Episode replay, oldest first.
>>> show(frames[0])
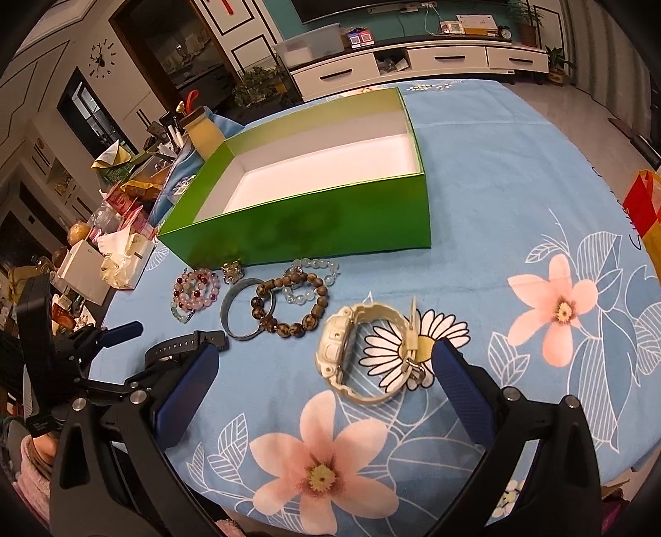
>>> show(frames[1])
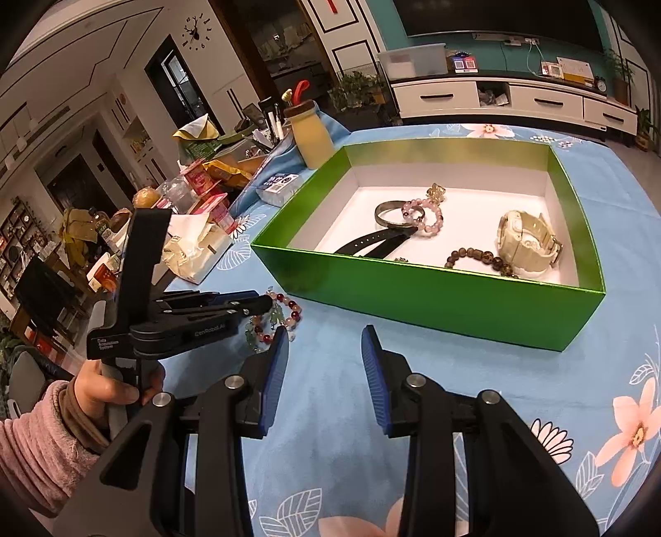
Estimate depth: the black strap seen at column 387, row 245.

0.255 m.

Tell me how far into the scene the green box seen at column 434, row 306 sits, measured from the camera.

0.159 m.

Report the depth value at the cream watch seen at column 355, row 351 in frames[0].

0.174 m.

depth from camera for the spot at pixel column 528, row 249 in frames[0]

0.161 m.

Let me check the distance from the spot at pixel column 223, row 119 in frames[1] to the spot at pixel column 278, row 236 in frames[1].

3.160 m.

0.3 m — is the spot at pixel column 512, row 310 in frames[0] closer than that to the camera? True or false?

True.

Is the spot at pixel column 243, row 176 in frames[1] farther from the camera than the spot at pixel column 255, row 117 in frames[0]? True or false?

False.

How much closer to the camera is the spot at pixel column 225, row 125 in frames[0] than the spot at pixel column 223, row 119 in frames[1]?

2.018 m.

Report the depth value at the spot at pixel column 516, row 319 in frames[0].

0.139 m.

